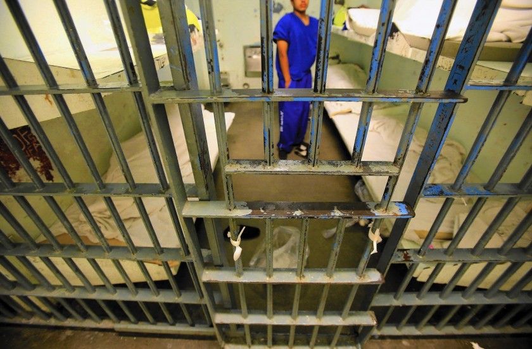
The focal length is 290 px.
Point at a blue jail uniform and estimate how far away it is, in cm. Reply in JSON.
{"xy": [297, 75], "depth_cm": 264.3}
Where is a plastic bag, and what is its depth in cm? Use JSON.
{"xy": [280, 249], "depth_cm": 174.0}
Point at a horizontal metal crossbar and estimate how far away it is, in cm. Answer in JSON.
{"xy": [302, 96], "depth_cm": 81.9}
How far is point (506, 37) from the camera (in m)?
1.288
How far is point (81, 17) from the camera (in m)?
1.773
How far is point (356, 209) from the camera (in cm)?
100.3
